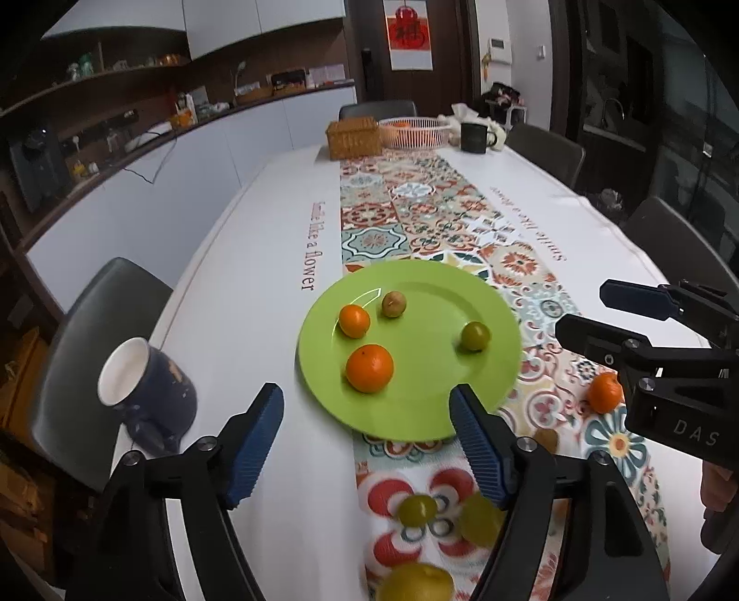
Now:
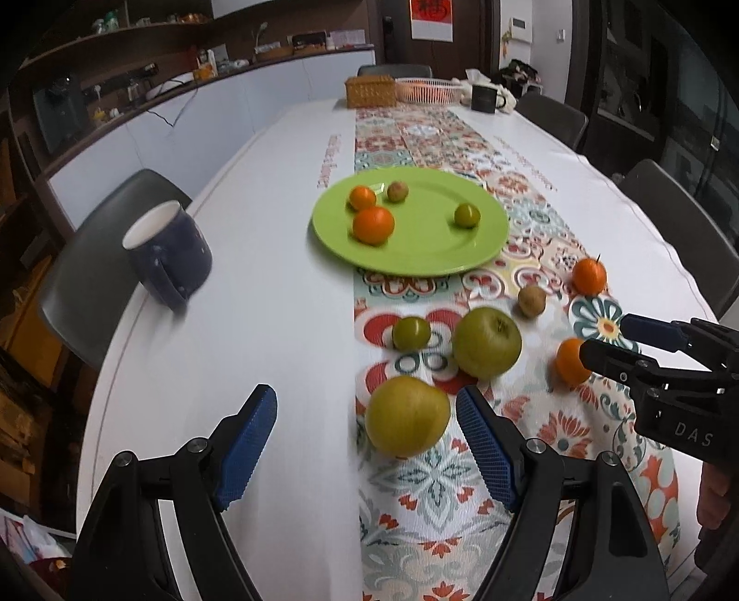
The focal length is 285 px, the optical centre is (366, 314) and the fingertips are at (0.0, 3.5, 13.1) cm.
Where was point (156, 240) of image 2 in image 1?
[134, 396]
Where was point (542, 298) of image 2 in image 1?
[555, 434]
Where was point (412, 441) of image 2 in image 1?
out of view
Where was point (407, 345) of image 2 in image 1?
[413, 523]
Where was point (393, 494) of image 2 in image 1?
out of view
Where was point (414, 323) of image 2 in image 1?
[420, 504]
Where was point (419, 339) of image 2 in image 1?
[426, 518]
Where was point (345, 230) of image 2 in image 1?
[337, 372]
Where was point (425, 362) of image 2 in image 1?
[431, 529]
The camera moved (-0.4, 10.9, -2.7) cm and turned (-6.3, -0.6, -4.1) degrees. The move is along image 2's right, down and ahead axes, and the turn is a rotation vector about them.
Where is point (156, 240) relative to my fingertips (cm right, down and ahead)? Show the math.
Match in image 1: (134, 396)
Lens distortion: too large to triangulate
Depth ≈ 20.6 cm
Right of the camera ≈ -19.6 cm
Down from the camera ≈ -6.9 cm
Offset = (right, down, depth) − fingertips = (-19.6, -6.9, 20.6) − (0.0, 3.5, 13.1) = (-19.6, -10.4, 7.5) cm
Between the fingers? no
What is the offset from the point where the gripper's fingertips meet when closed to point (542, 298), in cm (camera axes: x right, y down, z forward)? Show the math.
Match in image 1: (555, 434)
Lens distortion: too large to triangulate
Depth ≈ 20.6 cm
Right of the camera ≈ 14.8 cm
Down from the camera ≈ -1.3 cm
Offset = (right, down, depth) − fingertips = (14.8, -1.3, 20.6) − (0.0, 3.5, 13.1) = (14.8, -4.8, 7.5) cm
Between the fingers? no
